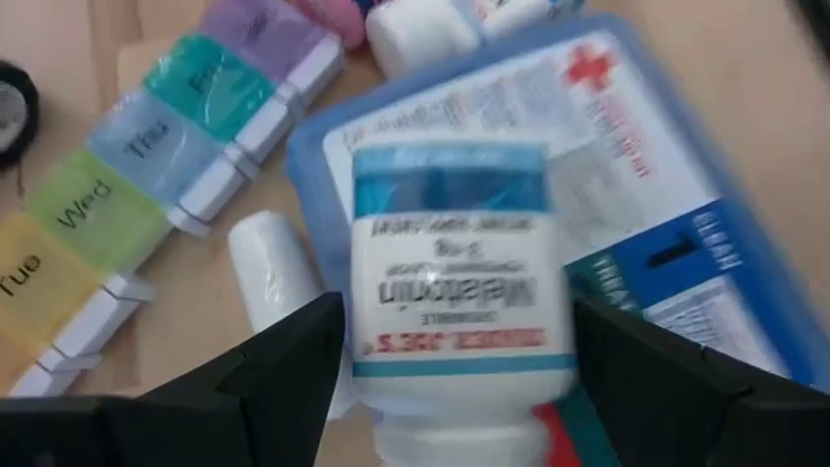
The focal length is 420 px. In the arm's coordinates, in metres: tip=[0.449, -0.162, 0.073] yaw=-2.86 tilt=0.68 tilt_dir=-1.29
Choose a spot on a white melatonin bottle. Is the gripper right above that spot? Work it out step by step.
White melatonin bottle: at (454, 278)
Spot straight below the gripper: (457, 311)
Gap right in the picture ≈ -0.002 m
Gap up in the picture ≈ 0.003 m
Picture right, in the arm's axes = (cos(yaw), sin(yaw)) = (cos(-2.86), sin(-2.86)) = (-0.961, -0.278)
Picture up, in the arm's axes = (-sin(yaw), cos(yaw)) = (0.278, -0.961)
Move = gap right × picture right + gap up × picture up = -0.002 × (-0.961, -0.278) + 0.003 × (0.278, -0.961) = (0.003, -0.002) m
Target = tip + move = (0.449, -0.162) + (0.003, -0.002) = (0.452, -0.164) m
Length of the move = √(0.003² + (-0.002)²) = 0.004 m
Lined up (within 0.02 m)? 0.004 < 0.02, so yes
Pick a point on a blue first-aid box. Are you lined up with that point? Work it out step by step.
Blue first-aid box: at (675, 221)
Spot straight below the gripper: (457, 311)
Gap right in the picture ≈ 0.071 m
Gap up in the picture ≈ 0.029 m
Picture right, in the arm's axes = (cos(yaw), sin(yaw)) = (cos(-2.86), sin(-2.86)) = (-0.961, -0.278)
Picture up, in the arm's axes = (-sin(yaw), cos(yaw)) = (0.278, -0.961)
Move = gap right × picture right + gap up × picture up = 0.071 × (-0.961, -0.278) + 0.029 × (0.278, -0.961) = (-0.060, -0.048) m
Target = tip + move = (0.449, -0.162) + (-0.060, -0.048) = (0.389, -0.210) m
Length of the move = √((-0.060)² + (-0.048)²) = 0.077 m
Lined up (within 0.02 m)? 0.077 ≥ 0.02, so no
